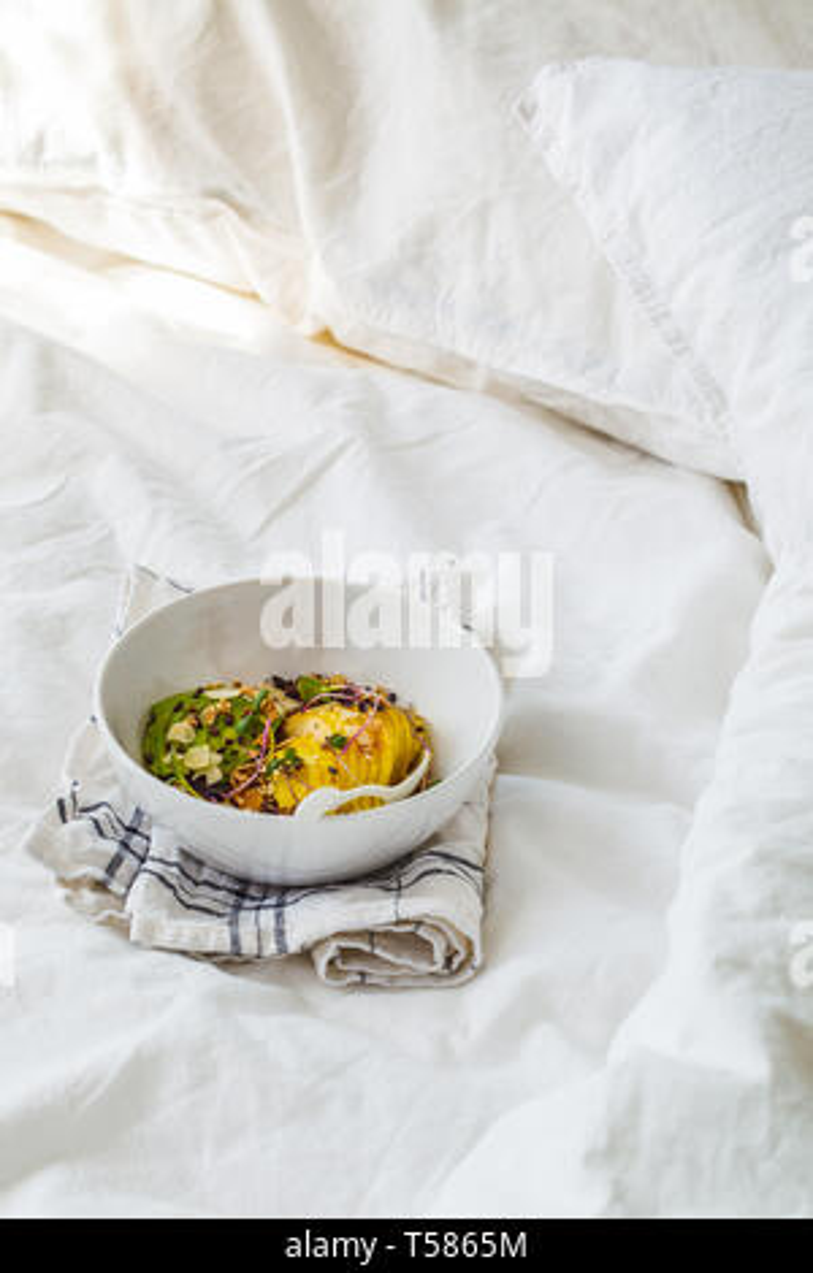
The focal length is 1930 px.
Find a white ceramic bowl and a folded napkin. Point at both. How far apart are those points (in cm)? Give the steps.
White ceramic bowl: pixel (258, 656), depth ≈ 95.2 cm
Folded napkin: pixel (258, 916), depth ≈ 82.8 cm
Gap across the image ≈ 11.1 cm
Depth gap = 95.2 - 82.8 = 12.4 cm
Distance = √(gap across the image² + depth gap²) = √(11.1² + 12.4²) = 16.6 cm
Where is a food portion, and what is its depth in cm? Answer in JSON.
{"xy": [283, 743], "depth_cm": 87.0}
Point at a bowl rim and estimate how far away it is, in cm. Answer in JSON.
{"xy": [253, 813], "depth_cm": 80.8}
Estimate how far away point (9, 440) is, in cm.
111.7
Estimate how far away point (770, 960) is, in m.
0.723
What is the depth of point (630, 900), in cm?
85.7
